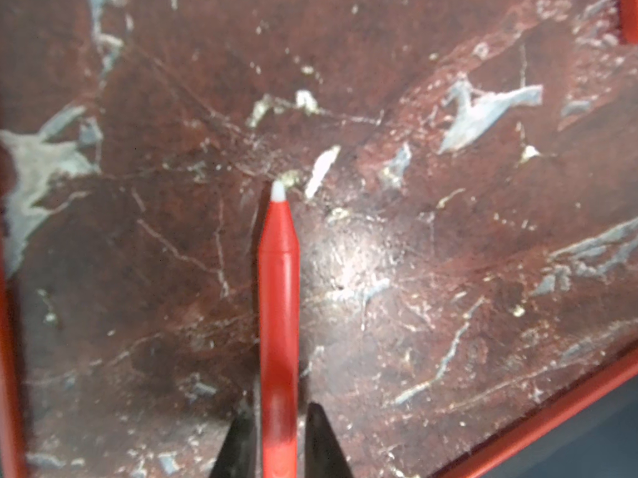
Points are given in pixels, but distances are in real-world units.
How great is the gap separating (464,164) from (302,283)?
46mm

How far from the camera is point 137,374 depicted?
0.09m

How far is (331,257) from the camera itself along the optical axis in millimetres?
90

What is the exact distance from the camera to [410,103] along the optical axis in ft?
0.27

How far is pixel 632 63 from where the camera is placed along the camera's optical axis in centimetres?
9.2

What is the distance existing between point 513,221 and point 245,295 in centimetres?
6.9

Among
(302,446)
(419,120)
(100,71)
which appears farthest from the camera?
(302,446)

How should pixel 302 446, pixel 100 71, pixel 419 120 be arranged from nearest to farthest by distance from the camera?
1. pixel 100 71
2. pixel 419 120
3. pixel 302 446

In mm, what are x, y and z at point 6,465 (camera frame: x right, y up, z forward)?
(-73, -49, 84)

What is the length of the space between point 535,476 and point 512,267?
0.237 feet

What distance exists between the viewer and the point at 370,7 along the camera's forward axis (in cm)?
7.2

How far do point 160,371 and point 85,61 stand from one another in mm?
66

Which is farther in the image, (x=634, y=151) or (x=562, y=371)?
(x=562, y=371)

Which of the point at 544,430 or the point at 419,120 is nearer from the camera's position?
the point at 419,120

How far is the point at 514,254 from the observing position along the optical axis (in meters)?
0.10

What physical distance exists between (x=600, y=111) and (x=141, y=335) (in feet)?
0.39

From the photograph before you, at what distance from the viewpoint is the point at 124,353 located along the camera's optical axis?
8.5 centimetres

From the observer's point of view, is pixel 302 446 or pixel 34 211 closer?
pixel 34 211

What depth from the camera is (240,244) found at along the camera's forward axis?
0.271 ft

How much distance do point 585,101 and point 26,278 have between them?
0.13 metres

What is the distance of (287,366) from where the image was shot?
9.0cm

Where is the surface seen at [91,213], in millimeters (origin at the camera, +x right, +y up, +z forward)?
(-47, 5, 72)

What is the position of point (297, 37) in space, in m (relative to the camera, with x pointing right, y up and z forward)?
(-0.004, 0.037, 0.070)
